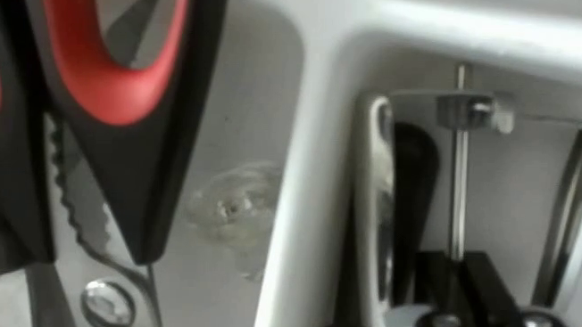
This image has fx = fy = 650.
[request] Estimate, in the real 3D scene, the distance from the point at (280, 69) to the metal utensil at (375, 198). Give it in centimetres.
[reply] 4.7
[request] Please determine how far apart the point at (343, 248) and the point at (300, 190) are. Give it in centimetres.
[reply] 3.6
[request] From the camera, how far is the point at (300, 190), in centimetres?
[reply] 14.4
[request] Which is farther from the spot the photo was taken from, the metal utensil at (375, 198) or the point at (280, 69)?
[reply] point at (280, 69)
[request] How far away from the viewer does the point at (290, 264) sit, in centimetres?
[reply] 15.0
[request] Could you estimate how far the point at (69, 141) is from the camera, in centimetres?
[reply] 15.4
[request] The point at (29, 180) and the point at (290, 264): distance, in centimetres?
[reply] 6.2
